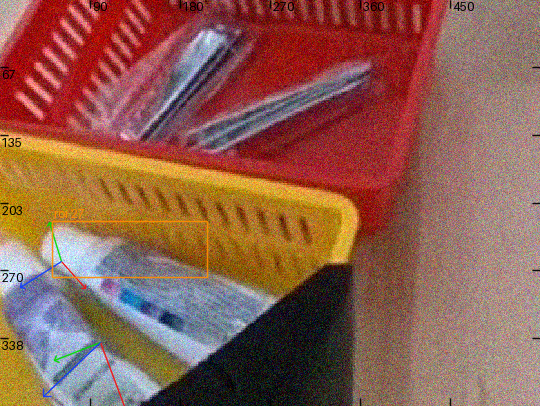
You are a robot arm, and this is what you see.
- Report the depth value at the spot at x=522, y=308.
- 25.1 centimetres
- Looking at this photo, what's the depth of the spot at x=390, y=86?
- 30.4 centimetres
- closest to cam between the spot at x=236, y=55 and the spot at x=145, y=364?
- the spot at x=145, y=364
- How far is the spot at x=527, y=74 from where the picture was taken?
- 29.4 centimetres
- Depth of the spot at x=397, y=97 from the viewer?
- 30.0 centimetres
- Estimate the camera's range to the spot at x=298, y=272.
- 26.5 centimetres
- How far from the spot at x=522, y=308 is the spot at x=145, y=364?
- 12.9 centimetres
